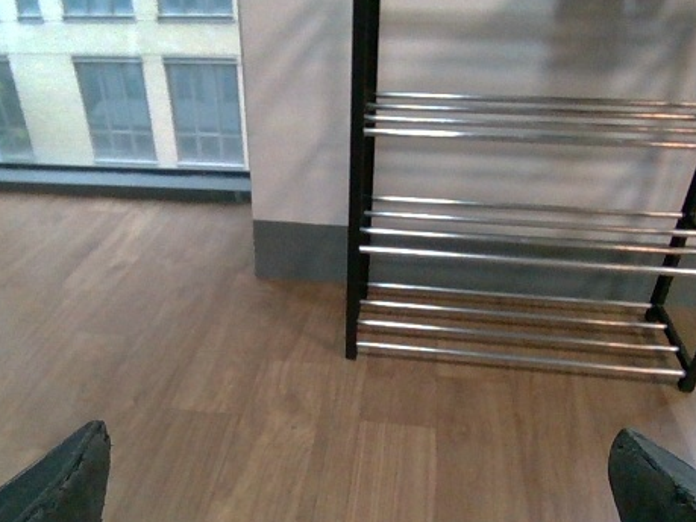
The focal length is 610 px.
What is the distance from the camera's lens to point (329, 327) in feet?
3.262

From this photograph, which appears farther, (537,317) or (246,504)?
(537,317)

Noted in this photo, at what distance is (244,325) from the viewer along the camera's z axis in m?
0.998

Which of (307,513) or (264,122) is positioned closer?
(307,513)

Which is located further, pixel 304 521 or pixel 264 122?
pixel 264 122

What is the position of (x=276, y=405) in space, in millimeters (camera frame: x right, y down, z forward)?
(-100, 202, 825)

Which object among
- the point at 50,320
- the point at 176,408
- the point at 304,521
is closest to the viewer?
the point at 304,521

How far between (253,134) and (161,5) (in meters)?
0.589

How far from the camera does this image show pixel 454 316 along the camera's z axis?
1014mm

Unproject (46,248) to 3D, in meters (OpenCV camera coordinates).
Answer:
(-0.639, -0.028, 1.243)

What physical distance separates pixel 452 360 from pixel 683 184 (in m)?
0.440

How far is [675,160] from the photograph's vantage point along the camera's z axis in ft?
3.068

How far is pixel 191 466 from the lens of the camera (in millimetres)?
728

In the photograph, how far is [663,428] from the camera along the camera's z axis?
2.611ft

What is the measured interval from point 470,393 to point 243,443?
1.066ft

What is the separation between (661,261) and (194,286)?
0.795m

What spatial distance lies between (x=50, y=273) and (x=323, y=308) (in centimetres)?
55.5

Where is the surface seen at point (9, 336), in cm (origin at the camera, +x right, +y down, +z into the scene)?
(-56.7, 12.5, 96.8)

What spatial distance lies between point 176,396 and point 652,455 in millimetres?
820

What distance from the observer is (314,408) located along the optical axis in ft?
2.700

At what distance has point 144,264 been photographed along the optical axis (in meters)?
1.185

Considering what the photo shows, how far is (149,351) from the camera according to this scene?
0.933 m

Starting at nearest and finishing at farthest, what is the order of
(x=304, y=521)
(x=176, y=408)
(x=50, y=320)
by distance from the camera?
(x=304, y=521), (x=176, y=408), (x=50, y=320)
